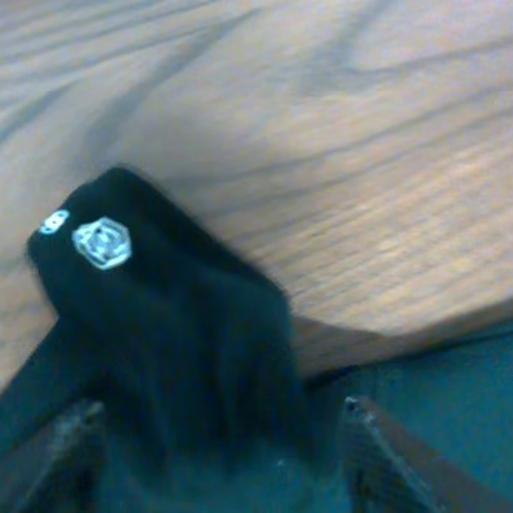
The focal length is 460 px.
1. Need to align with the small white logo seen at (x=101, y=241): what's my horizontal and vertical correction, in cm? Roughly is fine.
4cm to the left and 0cm up to line up with the small white logo seen at (x=101, y=241).
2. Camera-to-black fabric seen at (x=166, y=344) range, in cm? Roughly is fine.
Close to 16cm.
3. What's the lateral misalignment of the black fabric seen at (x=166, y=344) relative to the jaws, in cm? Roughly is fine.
2cm to the left or so.
